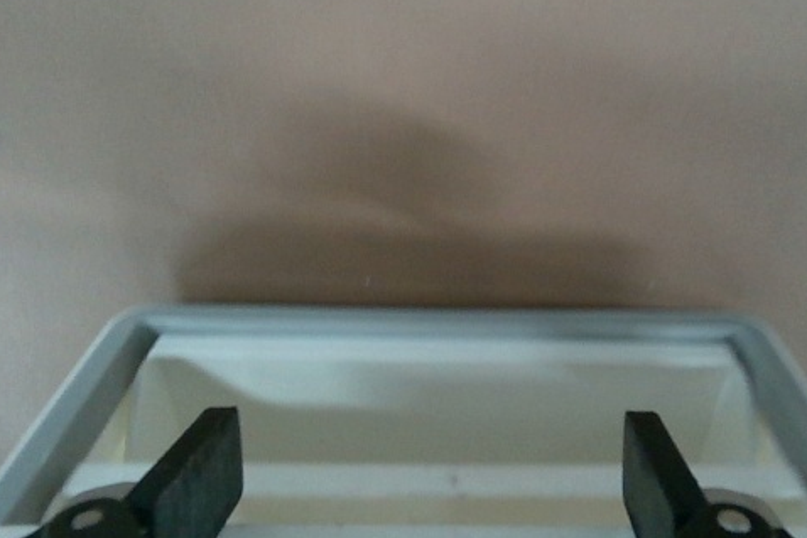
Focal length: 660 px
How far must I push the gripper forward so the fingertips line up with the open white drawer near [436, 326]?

11.8 cm

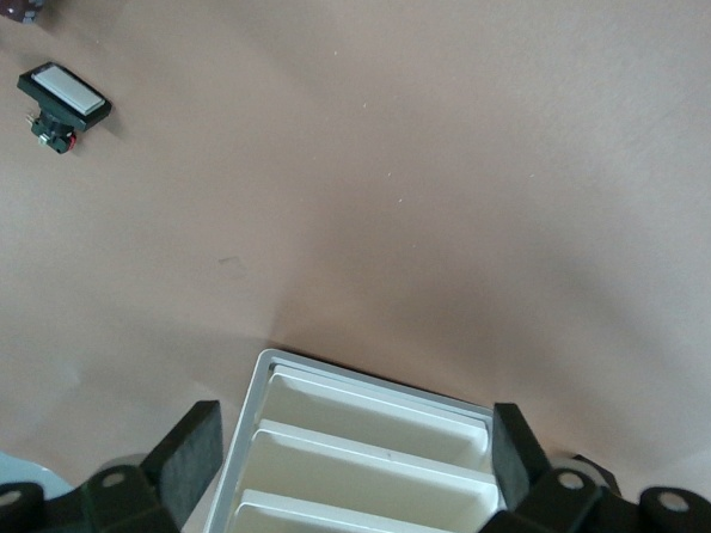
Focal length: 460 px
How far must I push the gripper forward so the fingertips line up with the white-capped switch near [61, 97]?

18.3 cm

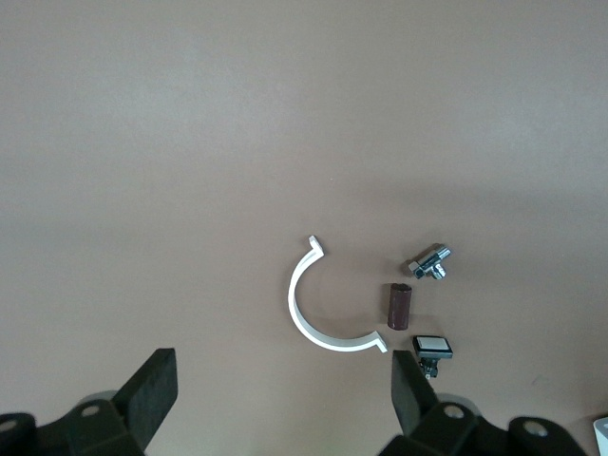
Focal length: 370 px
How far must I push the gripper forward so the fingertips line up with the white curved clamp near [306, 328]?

36.4 cm

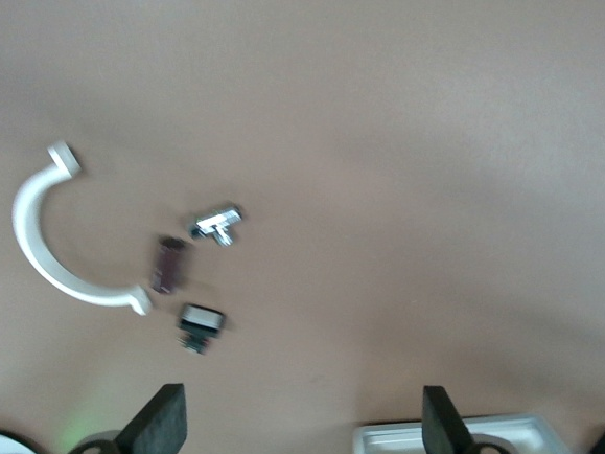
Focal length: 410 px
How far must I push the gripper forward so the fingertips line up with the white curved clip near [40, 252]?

28.9 cm

